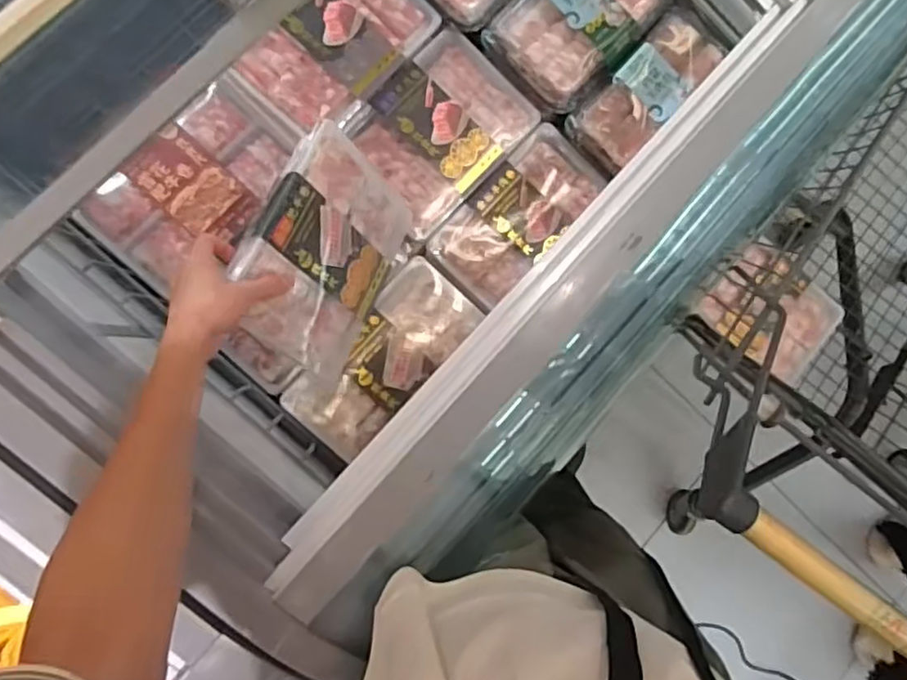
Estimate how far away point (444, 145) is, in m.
0.823
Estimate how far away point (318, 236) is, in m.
0.695
